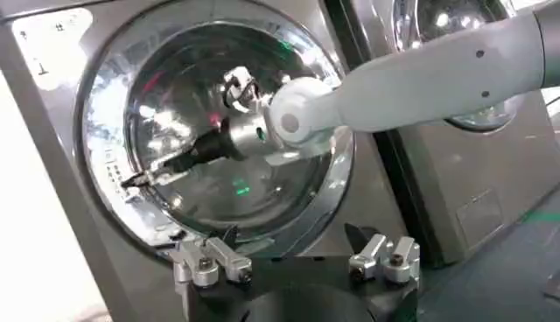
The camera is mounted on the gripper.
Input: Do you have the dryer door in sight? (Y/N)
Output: Y
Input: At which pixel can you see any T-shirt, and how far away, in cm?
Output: not found
